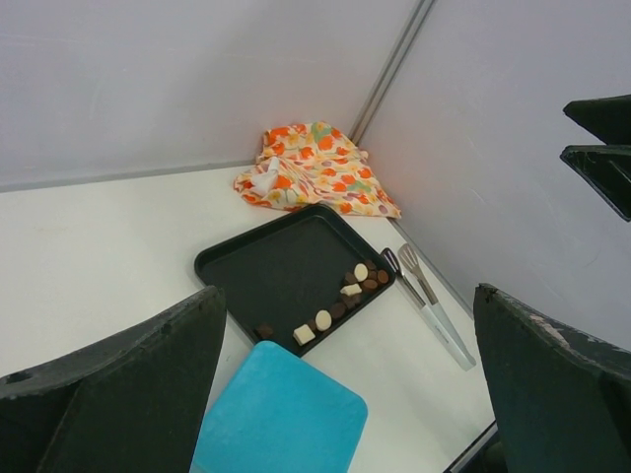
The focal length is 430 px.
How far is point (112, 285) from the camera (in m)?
0.622
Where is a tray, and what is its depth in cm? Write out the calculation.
Position in the image: (278, 266)
Opposite edges: (258, 228), (339, 326)
Apparent size = sqrt((339 - 258)^2 + (326 - 228)^2) = 127 px
Real size ≈ 23.7 cm
Depth = focal length * real size / apparent size = 430 * 23.7 / 127 = 80.2 cm
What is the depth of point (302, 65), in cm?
86.1
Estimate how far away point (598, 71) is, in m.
0.725
